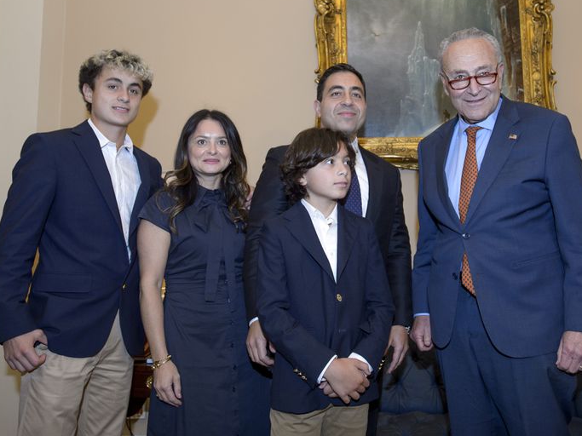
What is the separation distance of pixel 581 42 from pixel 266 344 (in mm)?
2955

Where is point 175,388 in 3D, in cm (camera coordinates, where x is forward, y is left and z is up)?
(187, 42, -62)

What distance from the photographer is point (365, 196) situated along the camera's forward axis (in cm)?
218

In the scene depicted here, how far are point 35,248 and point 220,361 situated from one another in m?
0.80

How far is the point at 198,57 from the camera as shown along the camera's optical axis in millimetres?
3395

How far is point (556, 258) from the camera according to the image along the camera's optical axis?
1.69 metres

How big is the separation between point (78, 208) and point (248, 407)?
1.00 m

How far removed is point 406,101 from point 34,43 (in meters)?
2.27

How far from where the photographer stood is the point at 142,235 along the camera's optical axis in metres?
1.97

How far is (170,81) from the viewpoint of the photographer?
3.40 meters

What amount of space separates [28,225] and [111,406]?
2.65ft

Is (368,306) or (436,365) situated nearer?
(368,306)

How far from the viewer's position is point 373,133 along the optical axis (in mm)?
3216

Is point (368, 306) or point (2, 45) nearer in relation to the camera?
point (368, 306)

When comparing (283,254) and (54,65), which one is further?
(54,65)

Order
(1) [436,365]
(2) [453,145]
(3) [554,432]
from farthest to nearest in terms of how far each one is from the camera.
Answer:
(1) [436,365]
(2) [453,145]
(3) [554,432]

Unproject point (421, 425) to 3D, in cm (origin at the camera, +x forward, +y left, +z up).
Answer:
(261, -67, -107)

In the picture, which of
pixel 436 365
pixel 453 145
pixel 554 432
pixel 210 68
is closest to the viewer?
pixel 554 432

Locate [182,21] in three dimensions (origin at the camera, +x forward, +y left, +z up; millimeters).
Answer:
(3413, 719, 1307)

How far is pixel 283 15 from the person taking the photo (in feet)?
11.1

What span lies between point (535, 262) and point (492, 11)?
219 centimetres

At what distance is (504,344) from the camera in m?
1.66

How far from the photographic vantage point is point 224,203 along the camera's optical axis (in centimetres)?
214
